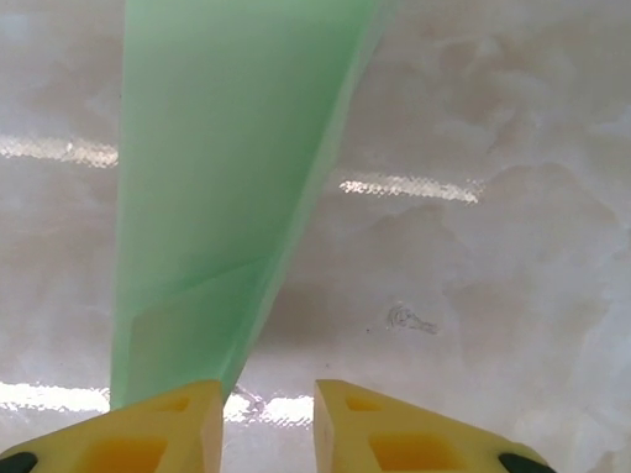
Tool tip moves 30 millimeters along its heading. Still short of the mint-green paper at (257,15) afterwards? Yep
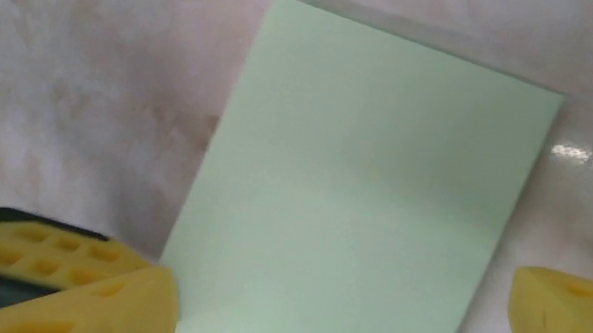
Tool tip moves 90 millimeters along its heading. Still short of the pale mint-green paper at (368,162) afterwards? Nope
